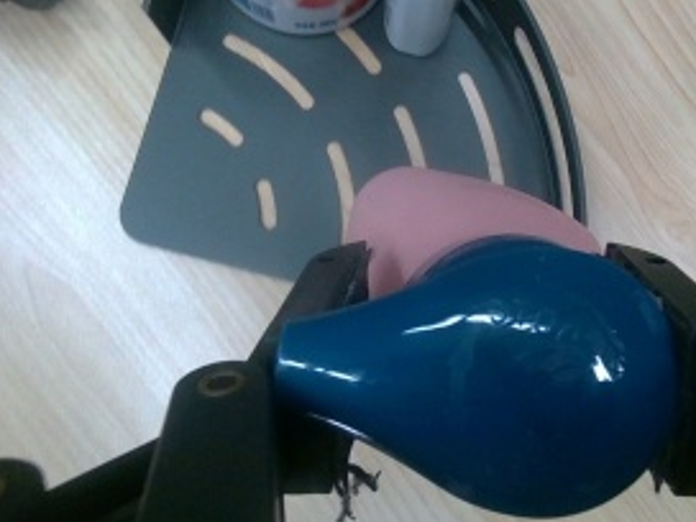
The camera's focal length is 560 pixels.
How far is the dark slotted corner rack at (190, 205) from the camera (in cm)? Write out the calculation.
Real span: about 20.6 cm
Opposite edges: (152, 117), (569, 117)
Span in pixels = 569 - 152 = 417 px
Depth = focal length * real span / span in pixels = 560 * 20.6 / 417 = 27.7 cm
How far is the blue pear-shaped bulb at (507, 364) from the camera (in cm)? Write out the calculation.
Real span: about 4.5 cm
Opposite edges: (383, 300), (665, 447)
Span in pixels = sqrt((665 - 383)^2 + (447 - 300)^2) = 318 px
Depth = focal length * real span / span in pixels = 560 * 4.5 / 318 = 7.9 cm
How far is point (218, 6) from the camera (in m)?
0.283
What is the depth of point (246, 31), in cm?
28.5
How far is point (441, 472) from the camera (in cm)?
7.6
